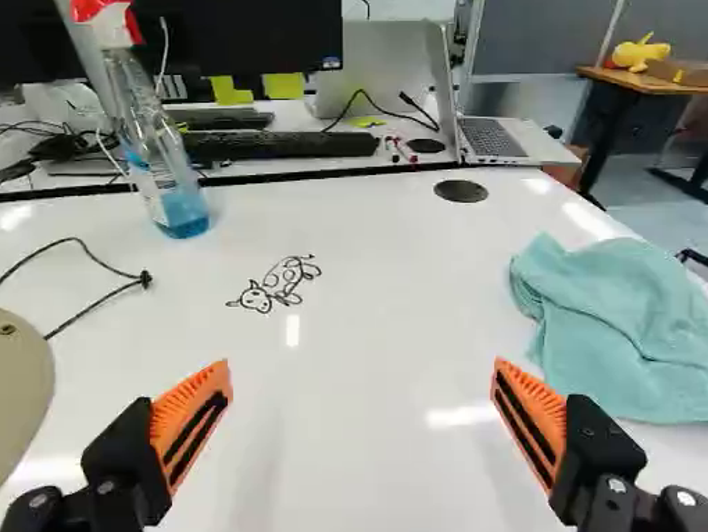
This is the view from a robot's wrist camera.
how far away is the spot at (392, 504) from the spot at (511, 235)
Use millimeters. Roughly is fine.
387
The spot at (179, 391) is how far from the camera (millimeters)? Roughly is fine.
141
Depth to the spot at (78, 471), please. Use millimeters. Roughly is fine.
213
